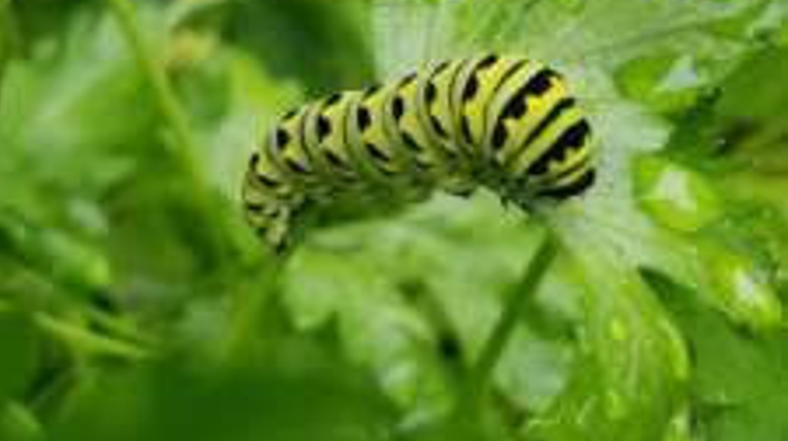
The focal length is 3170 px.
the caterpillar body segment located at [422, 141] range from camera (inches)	13.3
